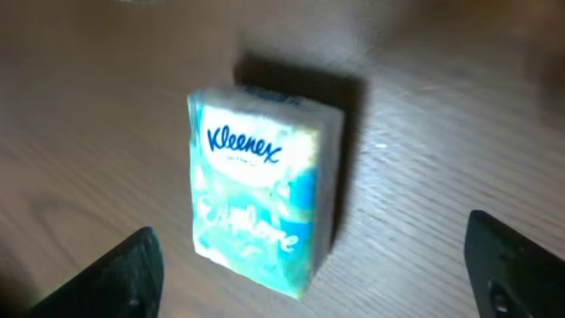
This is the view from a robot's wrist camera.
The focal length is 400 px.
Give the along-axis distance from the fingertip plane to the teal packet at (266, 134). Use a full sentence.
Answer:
Measured along the approach axis, the fingertips are short of the teal packet at (266, 134) by 4.5 cm.
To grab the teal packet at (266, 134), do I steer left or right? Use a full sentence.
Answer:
With respect to the fingers, the teal packet at (266, 134) is located on the left.
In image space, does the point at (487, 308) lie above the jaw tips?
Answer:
No.
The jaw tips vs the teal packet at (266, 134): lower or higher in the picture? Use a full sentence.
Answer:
The jaw tips are lower in the picture.
